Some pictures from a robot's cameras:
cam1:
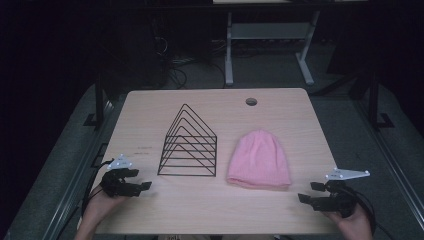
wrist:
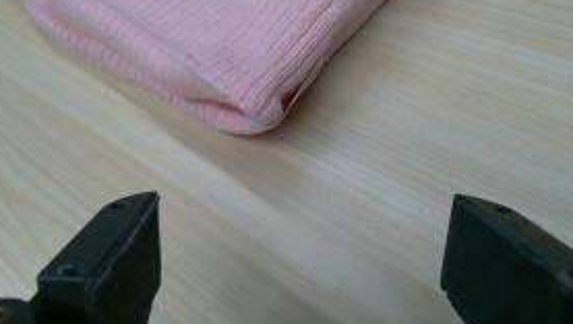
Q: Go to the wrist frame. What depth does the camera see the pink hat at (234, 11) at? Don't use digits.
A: Sixteen centimetres
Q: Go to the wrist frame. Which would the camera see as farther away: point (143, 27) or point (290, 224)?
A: Point (143, 27)
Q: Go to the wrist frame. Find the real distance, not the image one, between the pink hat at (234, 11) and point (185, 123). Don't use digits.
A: Four centimetres
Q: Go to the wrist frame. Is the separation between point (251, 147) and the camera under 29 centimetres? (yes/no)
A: Yes
